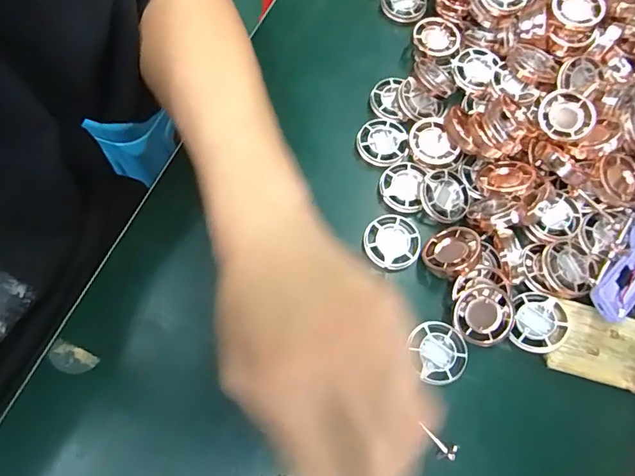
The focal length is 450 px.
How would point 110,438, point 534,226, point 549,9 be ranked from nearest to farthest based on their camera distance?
point 110,438 → point 534,226 → point 549,9

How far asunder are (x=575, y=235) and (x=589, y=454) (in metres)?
0.141

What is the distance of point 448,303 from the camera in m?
0.310

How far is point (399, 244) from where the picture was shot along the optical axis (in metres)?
0.315

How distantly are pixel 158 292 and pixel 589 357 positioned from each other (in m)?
0.295

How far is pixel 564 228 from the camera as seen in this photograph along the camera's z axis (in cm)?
31.4

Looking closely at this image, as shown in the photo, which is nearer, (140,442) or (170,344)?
(140,442)

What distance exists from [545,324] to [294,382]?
19.7 centimetres

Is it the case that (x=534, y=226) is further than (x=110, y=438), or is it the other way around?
(x=534, y=226)

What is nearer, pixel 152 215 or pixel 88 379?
pixel 88 379

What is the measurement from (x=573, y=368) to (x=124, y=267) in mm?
310

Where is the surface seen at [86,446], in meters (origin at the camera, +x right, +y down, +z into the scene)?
(-0.144, 0.130, 0.279)

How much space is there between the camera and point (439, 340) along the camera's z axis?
0.293 meters

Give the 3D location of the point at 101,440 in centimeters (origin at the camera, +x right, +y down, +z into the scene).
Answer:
(-13.6, 12.7, 28.2)

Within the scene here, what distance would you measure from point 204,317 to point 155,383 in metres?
0.054

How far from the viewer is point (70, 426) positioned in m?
0.282

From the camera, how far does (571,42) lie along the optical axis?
35.7 centimetres

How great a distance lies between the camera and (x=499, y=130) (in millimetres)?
320

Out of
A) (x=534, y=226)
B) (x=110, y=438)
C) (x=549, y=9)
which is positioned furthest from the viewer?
(x=549, y=9)

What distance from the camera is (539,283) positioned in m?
0.305

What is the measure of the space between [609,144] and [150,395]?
35.9 cm

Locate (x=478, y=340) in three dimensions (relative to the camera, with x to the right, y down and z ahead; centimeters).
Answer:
(10.3, 6.6, 28.8)

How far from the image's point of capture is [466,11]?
0.384 m
